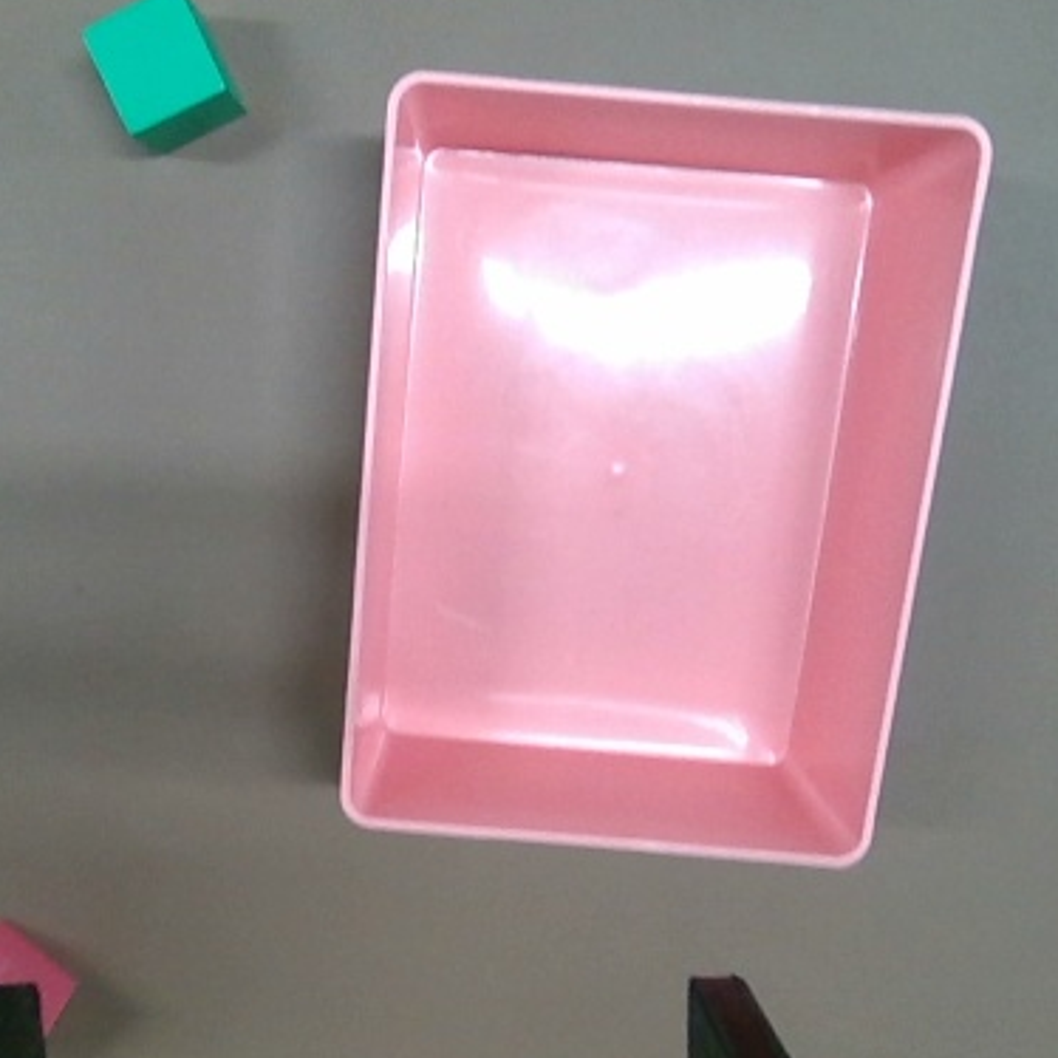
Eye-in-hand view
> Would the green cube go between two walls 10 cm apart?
Yes
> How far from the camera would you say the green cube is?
48.0 cm
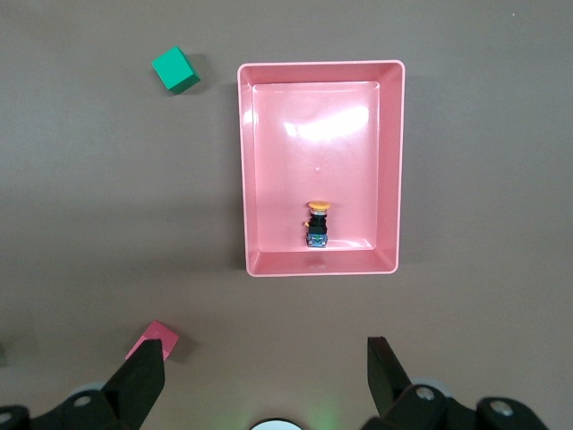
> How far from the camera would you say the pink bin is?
60.1 cm
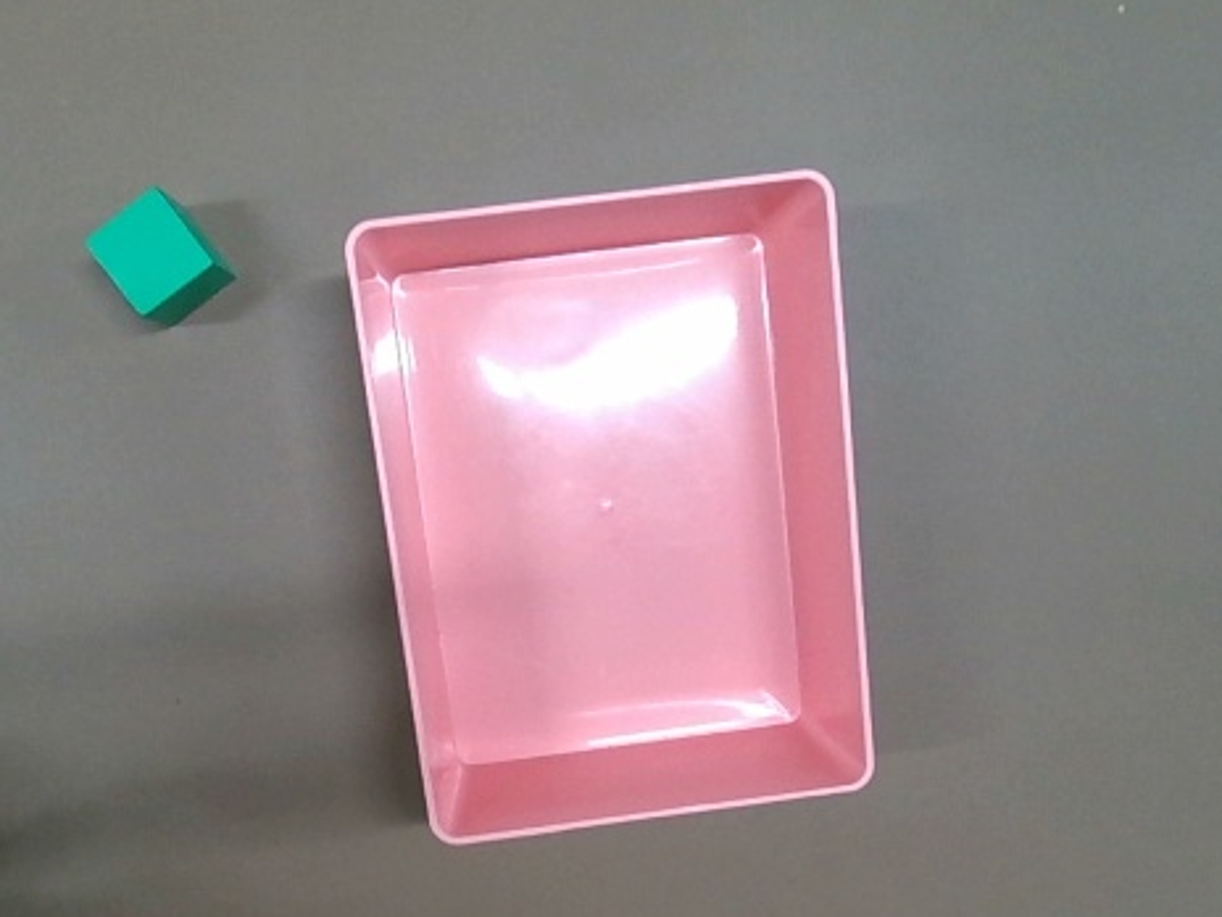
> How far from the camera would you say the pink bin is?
60.3 cm
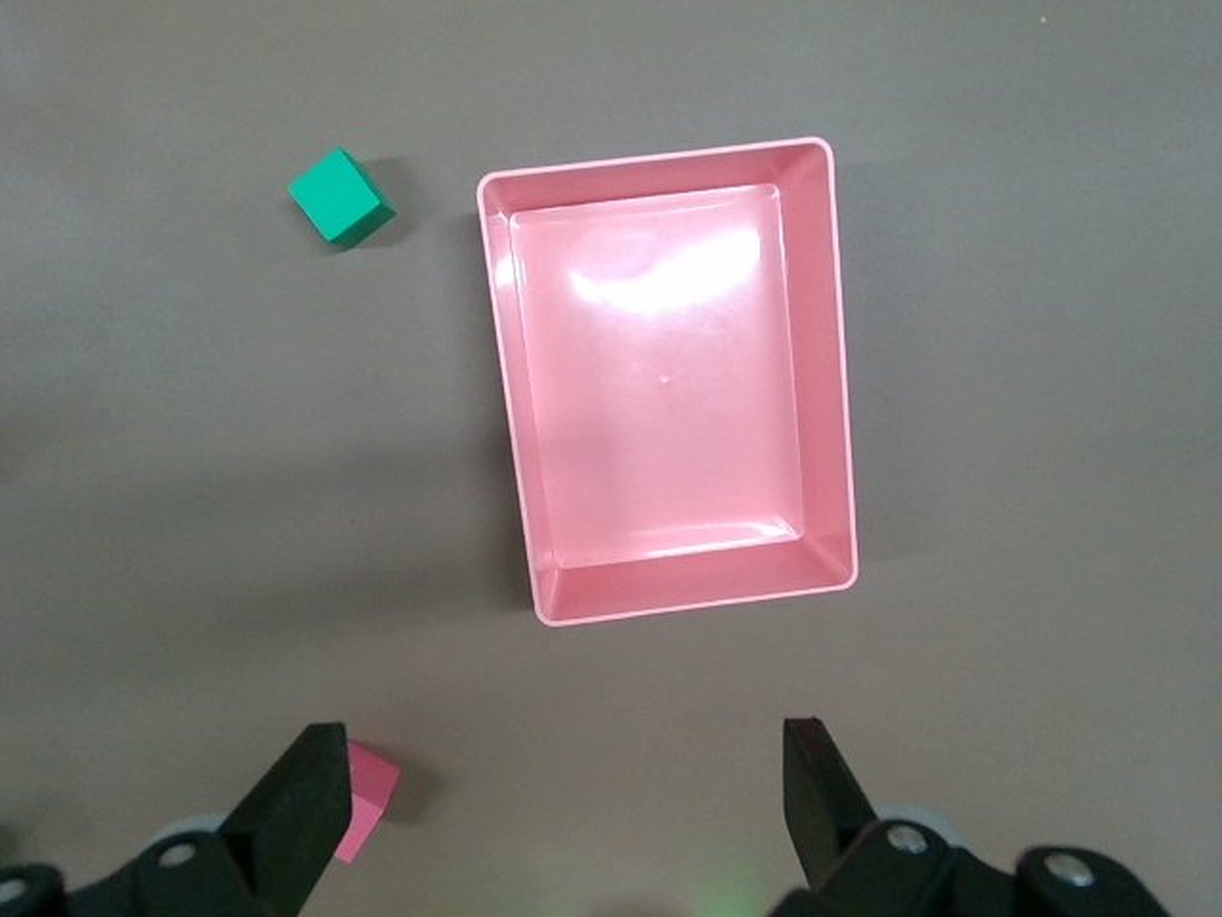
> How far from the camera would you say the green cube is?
53.2 cm
